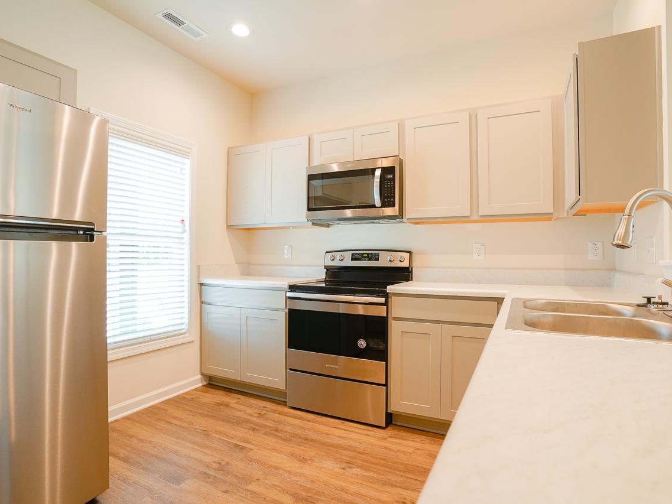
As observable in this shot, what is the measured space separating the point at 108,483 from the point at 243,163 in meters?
2.56

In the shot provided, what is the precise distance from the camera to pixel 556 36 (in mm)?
2671

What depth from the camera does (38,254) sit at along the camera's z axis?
4.76 feet

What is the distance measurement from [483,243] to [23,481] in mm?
2800

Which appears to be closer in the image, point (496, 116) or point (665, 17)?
point (665, 17)

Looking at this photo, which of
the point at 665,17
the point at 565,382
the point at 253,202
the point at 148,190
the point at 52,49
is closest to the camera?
the point at 565,382

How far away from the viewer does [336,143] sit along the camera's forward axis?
3.04 meters

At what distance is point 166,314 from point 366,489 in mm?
1953

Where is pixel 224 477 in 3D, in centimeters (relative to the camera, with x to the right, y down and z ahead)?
(-55, 112, 190)

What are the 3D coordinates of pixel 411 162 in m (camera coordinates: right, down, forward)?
(0.54, -0.64, 2.74)

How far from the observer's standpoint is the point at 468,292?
2.27m

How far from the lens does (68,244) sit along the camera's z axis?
1.54 m

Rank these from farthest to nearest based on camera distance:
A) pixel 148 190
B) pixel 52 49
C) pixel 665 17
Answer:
pixel 148 190, pixel 52 49, pixel 665 17

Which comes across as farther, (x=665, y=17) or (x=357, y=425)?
(x=357, y=425)

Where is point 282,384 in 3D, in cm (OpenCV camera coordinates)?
(-40, 99, 284)

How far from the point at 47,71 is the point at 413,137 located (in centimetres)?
229

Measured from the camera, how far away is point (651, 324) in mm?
1141

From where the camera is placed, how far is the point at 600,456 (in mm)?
354

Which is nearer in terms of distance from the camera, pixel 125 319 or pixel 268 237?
pixel 125 319

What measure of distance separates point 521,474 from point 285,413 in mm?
2597

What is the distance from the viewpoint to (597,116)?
175 centimetres

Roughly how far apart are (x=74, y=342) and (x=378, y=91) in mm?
2805

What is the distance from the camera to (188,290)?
10.3 ft
